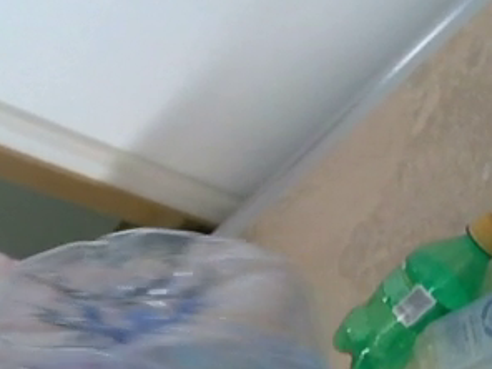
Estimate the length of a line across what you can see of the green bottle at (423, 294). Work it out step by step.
Physical span ≈ 4.6 cm
Edge pixels: (398, 269), (443, 314)
Span in the image = √((443 − 398)² + (314 − 269)²) = 64 px
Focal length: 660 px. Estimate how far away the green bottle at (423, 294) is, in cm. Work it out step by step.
Distance = focal length × physical span / span in the image = 660 × 4.6 / 64 = 47.4 cm
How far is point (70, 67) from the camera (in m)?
0.693
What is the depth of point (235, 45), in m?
0.698
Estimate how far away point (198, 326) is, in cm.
12.1
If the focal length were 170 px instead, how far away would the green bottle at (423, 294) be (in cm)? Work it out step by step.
Distance = focal length × physical span / span in the image = 170 × 4.6 / 64 = 12.2 cm
